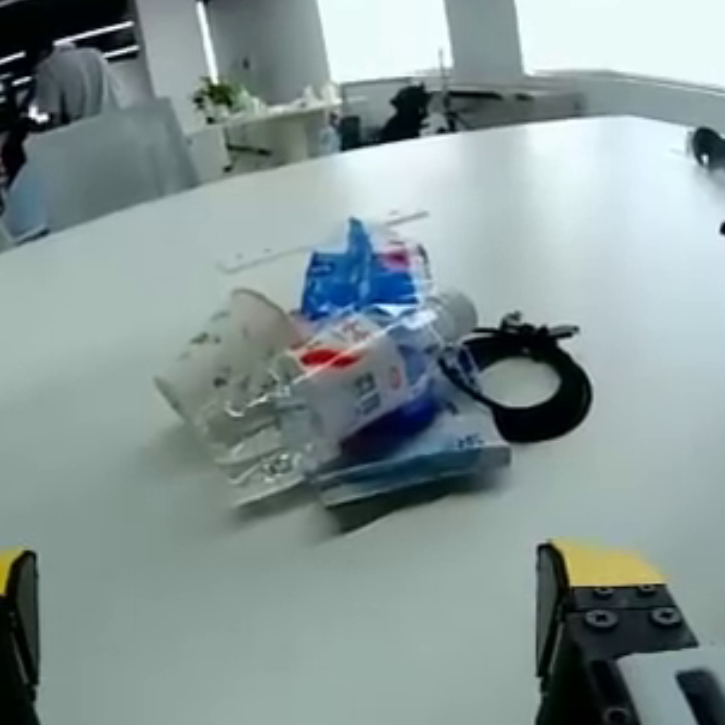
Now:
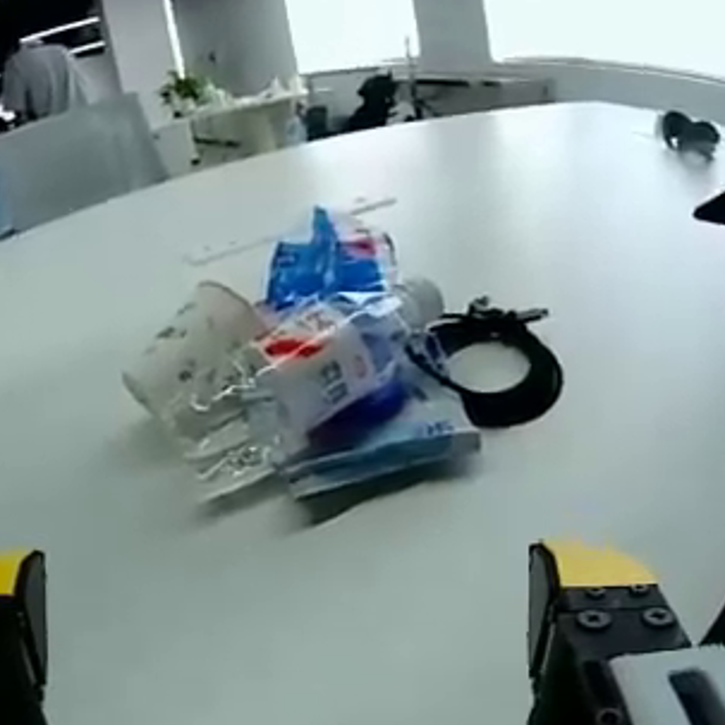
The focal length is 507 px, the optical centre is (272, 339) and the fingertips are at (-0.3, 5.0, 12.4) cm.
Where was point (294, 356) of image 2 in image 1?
[329, 366]
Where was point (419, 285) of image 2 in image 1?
[454, 299]
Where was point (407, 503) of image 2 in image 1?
[436, 515]
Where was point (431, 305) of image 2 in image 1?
[466, 318]
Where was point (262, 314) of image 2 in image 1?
[296, 323]
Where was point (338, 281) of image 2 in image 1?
[373, 292]
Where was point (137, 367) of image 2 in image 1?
[171, 372]
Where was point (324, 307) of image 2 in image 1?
[360, 318]
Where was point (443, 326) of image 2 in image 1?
[476, 340]
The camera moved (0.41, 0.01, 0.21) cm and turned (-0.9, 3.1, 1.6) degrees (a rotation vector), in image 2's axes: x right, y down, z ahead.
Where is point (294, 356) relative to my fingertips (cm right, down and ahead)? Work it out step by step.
In image 1: (329, 366)
Lens distortion: small
Without the rotation = (329, 366) rotated by (0.9, -3.1, -1.6) degrees = (302, 357)
Parallax in x = 302 − 294 = 8 px, too small to triangulate
Depth by eye ≈ 26.2 cm
Right of the camera = (x − centre x) × depth ÷ focal length = (294 − 272) × 26.2 ÷ 507 = 1.1 cm
Down from the camera = (y − centre y) × depth ÷ focal length = (356 − 339) × 26.2 ÷ 507 = 0.9 cm
Offset = (right, down, depth) − fingertips = (1.1, 0.9, 26.2) − (-0.3, 5.0, 12.4) = (1.4, -4.1, 13.8) cm
Between the fingers? no
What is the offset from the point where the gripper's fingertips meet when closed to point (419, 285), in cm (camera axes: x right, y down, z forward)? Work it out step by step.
In image 1: (454, 299)
Lens distortion: small
Without the rotation = (454, 299) rotated by (0.9, -3.1, -1.6) degrees = (423, 287)
Parallax in x = 423 − 419 = 4 px, too small to triangulate
Depth by eye ≈ 29.5 cm
Right of the camera ≈ 8.8 cm
Down from the camera ≈ -3.2 cm
Offset = (right, down, depth) − fingertips = (8.8, -3.2, 29.5) − (-0.3, 5.0, 12.4) = (9.1, -8.2, 17.1) cm
Between the fingers? no
